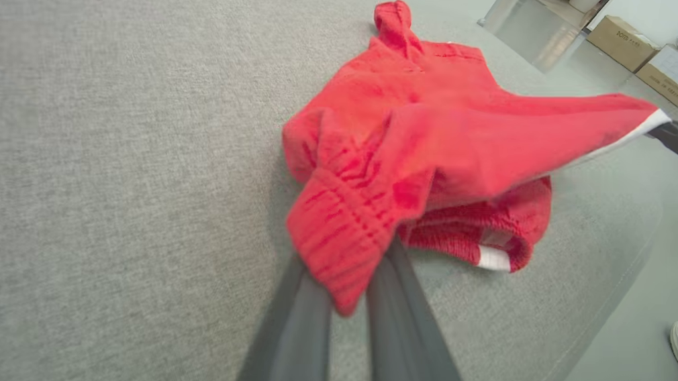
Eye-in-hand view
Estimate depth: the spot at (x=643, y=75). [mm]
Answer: 2736mm.
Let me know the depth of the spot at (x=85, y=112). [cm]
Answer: 15.1cm.
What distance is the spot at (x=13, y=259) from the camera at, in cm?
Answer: 11.1cm.
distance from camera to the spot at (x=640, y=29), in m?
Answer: 2.959m.
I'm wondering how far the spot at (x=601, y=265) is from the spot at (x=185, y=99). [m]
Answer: 0.340m.
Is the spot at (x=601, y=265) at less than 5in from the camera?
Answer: No.
